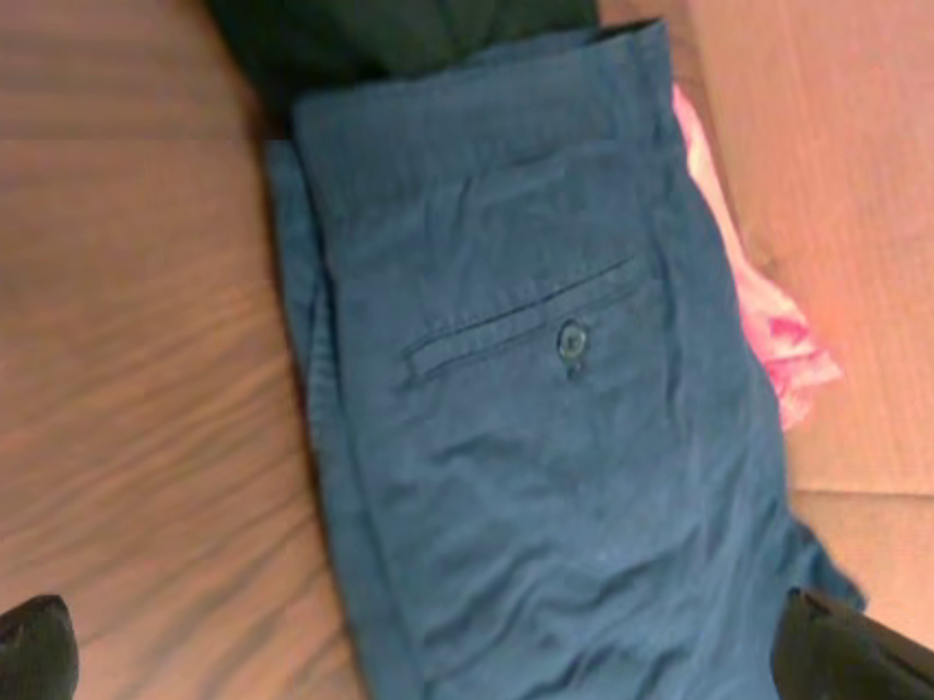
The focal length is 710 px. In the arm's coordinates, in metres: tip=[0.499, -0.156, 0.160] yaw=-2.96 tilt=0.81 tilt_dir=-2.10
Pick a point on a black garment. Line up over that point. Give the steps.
Black garment: pixel (309, 44)
Where the gripper would land: (133, 561)
Gap right in the image: about 0.040 m
Gap up in the image: about 0.181 m
Image right, in the arm's axes = (cos(yaw), sin(yaw)) = (cos(-2.96), sin(-2.96)) = (-0.984, -0.181)
Image up, in the arm's axes = (-sin(yaw), cos(yaw)) = (0.181, -0.984)
Move = gap right * image right + gap up * image up = 0.040 * (-0.984, -0.181) + 0.181 * (0.181, -0.984) = (-0.007, -0.185) m
Target = tip + move = (0.499, -0.156) + (-0.007, -0.185) = (0.492, -0.341) m
Length of the move = sqrt((-0.007)^2 + (-0.185)^2) = 0.185 m
Lined up before the move (within 0.02 m)? 0.185 >= 0.02, so no
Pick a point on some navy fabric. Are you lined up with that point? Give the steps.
Navy fabric: pixel (567, 539)
Where the gripper would land: (133, 561)
Gap right in the image: about 0.163 m
Gap up in the image: about 0.006 m
Image right, in the arm's axes = (cos(yaw), sin(yaw)) = (cos(-2.96), sin(-2.96)) = (-0.984, -0.181)
Image up, in the arm's axes = (-sin(yaw), cos(yaw)) = (0.181, -0.984)
Move = gap right * image right + gap up * image up = 0.163 * (-0.984, -0.181) + 0.006 * (0.181, -0.984) = (-0.159, -0.035) m
Target = tip + move = (0.499, -0.156) + (-0.159, -0.035) = (0.340, -0.191) m
Length of the move = sqrt((-0.159)^2 + (-0.035)^2) = 0.163 m
Lined up (within 0.02 m)? 0.163 >= 0.02, so no
